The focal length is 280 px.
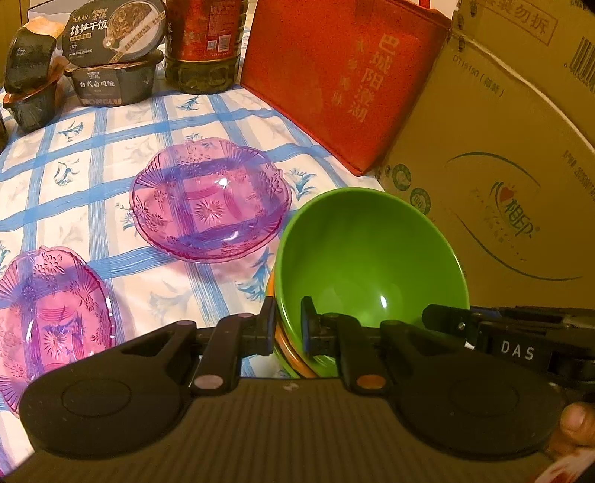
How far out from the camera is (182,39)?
1.213 ft

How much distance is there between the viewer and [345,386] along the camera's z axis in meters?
0.060

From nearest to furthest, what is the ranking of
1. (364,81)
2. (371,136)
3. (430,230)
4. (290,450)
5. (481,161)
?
(290,450), (430,230), (481,161), (364,81), (371,136)

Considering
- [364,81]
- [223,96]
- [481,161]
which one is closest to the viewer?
[481,161]

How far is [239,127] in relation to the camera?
16.57 inches

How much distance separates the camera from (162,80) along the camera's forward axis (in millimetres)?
466

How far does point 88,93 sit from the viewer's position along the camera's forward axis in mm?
358

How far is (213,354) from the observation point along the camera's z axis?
0.241 ft

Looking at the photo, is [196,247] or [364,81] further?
[364,81]

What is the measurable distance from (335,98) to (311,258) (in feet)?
0.918

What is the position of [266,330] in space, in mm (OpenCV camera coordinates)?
(-9, 36, 101)

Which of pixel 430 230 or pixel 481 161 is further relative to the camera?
pixel 481 161

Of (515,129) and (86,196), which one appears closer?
(515,129)

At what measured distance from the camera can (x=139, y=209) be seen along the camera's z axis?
0.262 m

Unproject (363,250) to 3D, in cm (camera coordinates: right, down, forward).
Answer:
(6.0, 1.2, 22.2)

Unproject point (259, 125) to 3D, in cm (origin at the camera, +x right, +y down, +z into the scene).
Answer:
(-5.1, -18.3, 43.3)

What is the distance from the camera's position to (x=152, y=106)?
411 millimetres

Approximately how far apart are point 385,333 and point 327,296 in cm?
12.6

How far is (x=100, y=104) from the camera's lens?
0.384 m

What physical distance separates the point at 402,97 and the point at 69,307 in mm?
464

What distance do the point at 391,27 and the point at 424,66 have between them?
0.064 meters

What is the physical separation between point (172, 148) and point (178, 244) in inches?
5.05
